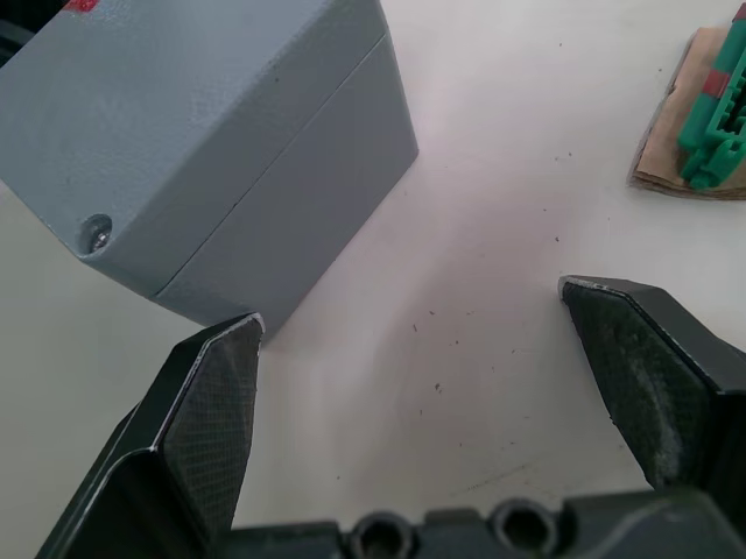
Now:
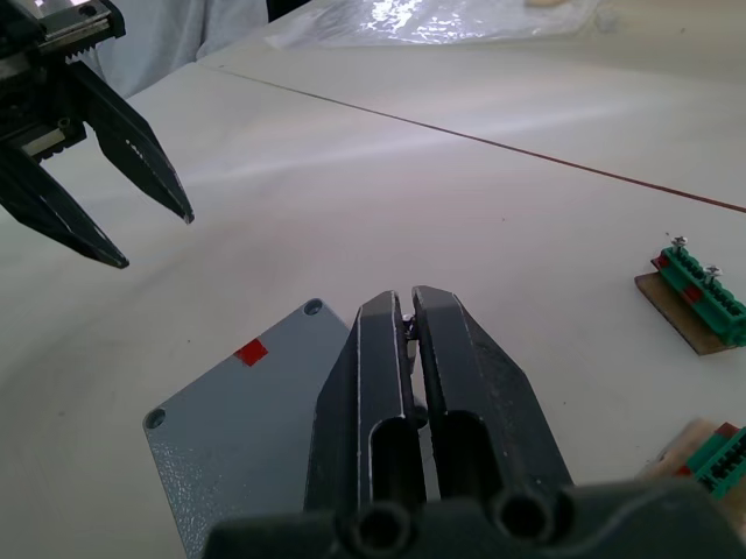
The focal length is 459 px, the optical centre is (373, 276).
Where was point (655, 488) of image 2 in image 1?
on the gripper
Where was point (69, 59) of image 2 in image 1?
out of view
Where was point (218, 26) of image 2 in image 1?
out of view
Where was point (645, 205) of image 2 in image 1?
out of view
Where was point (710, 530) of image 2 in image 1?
on the gripper
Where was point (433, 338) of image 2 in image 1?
on the gripper
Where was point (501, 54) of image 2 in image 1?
out of view
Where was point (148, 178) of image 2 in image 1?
out of view
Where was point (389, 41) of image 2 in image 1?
out of view
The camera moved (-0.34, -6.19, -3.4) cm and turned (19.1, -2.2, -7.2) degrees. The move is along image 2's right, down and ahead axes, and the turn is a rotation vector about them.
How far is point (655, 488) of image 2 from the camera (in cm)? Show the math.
Same point in image 1: it moves with the camera, so can't triangulate
Estimated depth: about 4.9 cm
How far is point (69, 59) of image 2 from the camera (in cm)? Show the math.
Same point in image 1: out of view, so can't triangulate
Estimated depth: about 17.6 cm
